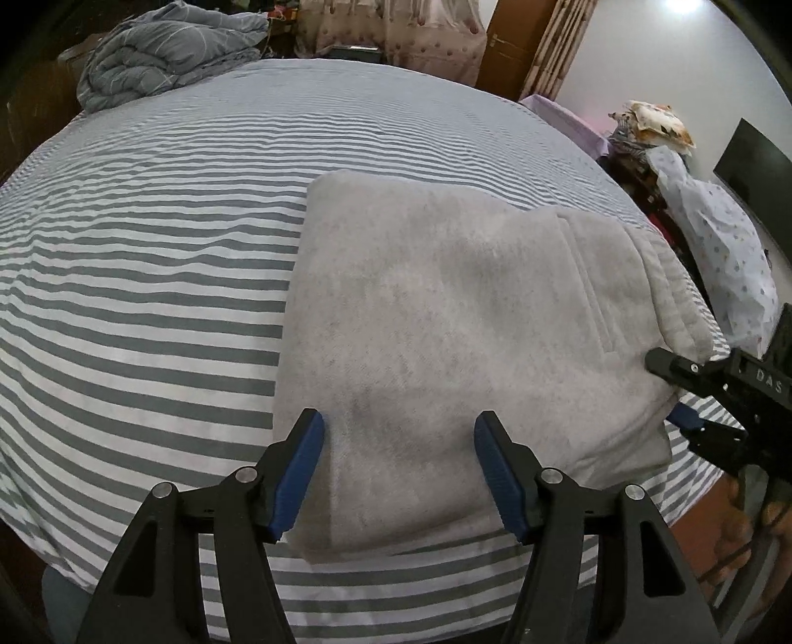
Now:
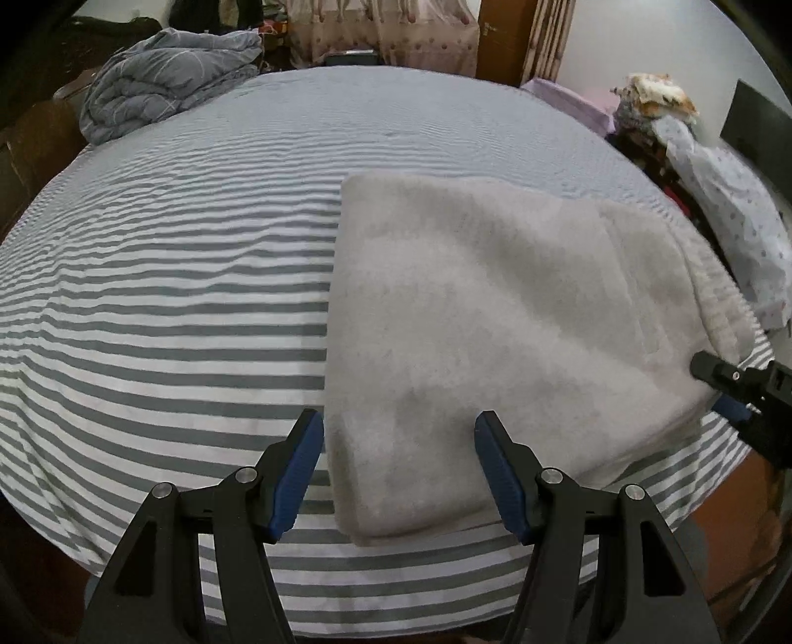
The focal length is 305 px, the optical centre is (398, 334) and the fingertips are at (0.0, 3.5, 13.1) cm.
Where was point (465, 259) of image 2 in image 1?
[424, 262]
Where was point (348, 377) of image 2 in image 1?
[298, 383]
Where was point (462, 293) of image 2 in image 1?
[418, 295]
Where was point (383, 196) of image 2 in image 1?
[349, 196]
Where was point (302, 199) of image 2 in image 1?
[280, 191]
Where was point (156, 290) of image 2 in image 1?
[122, 272]
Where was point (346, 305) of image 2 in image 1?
[303, 306]
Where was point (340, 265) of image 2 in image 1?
[301, 264]
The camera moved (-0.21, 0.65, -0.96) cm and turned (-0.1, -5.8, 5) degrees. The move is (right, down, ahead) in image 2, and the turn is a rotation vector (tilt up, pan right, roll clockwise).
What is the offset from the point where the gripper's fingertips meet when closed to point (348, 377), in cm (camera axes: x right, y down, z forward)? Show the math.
Same point in image 1: (298, 383)
Lens distortion: too large to triangulate
Depth ≈ 13.6 cm
Right of the camera = (x - centre x) * depth / focal length = (348 - 398) * 13.6 / 305 = -2.2 cm
Down from the camera = (y - centre y) * depth / focal length = (377 - 334) * 13.6 / 305 = 1.9 cm
From the fingertips = (right, down, depth) - fingertips = (-2.2, 1.9, 13.6) - (0.0, 3.5, 13.1) = (-2.2, -1.6, 0.5) cm
Between the fingers? maybe
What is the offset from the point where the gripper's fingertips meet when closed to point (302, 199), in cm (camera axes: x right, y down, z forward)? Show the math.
Same point in image 1: (280, 191)
Lens distortion: too large to triangulate
Depth ≈ 26.1 cm
Right of the camera ≈ -9.1 cm
Down from the camera ≈ -12.8 cm
From the fingertips = (right, down, depth) - fingertips = (-9.1, -12.8, 26.1) - (0.0, 3.5, 13.1) = (-9.1, -16.3, 13.0) cm
Between the fingers? no
